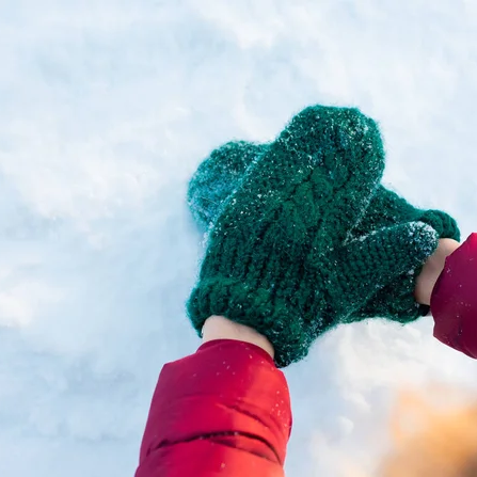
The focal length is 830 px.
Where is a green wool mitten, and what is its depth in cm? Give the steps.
Pixel: (374, 218)
Endpoints: (199, 167), (416, 271)
Apparent span = sqrt((416 - 199)^2 + (271 - 167)^2) = 241 px
Physical span ≈ 23.0 cm
Distance from the camera = focal length * physical span / apparent span = 830 * 23.0 / 241 = 79.2 cm
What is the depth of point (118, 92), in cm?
87.8
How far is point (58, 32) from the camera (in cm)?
88.1
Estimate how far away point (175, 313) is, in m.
0.810
